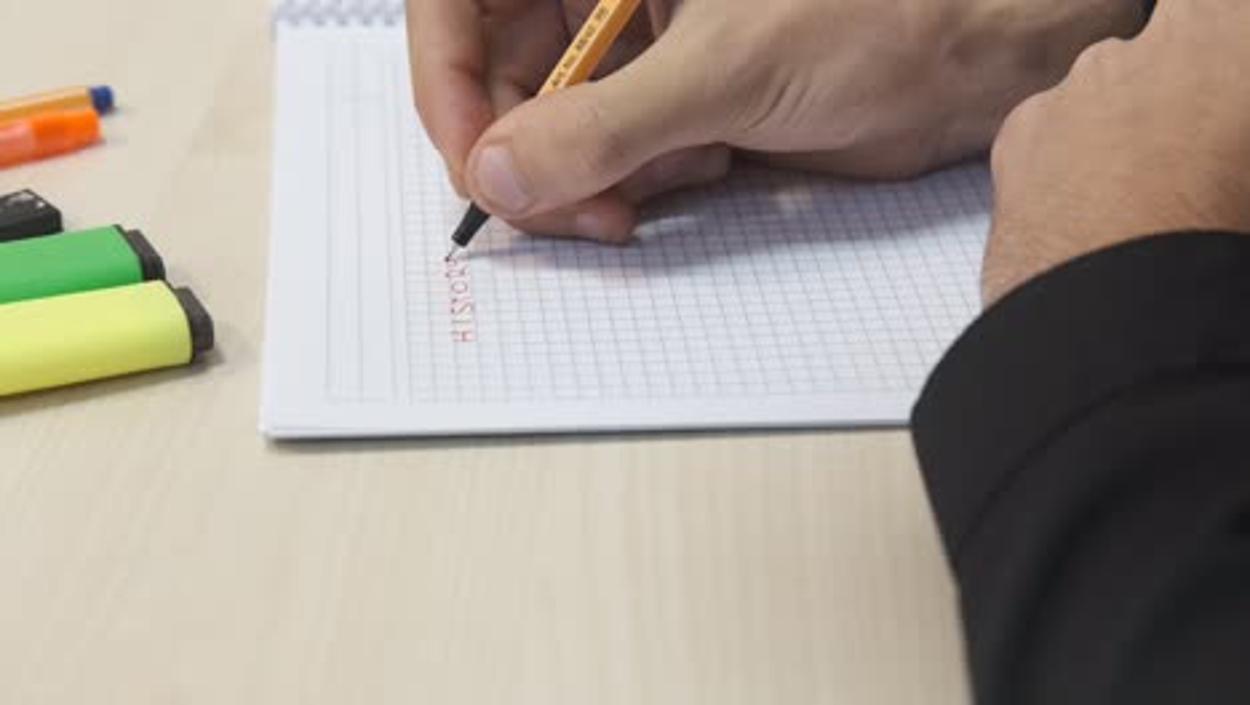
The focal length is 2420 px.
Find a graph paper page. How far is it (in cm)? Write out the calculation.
Pixel: (572, 305)
Endpoints: (273, 252), (968, 321)
Span in the image = √((968 - 273)² + (321 - 252)²) = 698 px
True span ≈ 21.0 cm
Depth = focal length · true span / span in the image = 2420 · 21.0 / 698 = 72.8 cm
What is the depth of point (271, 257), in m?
0.742
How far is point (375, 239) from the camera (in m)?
0.755
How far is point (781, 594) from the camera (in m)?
0.620
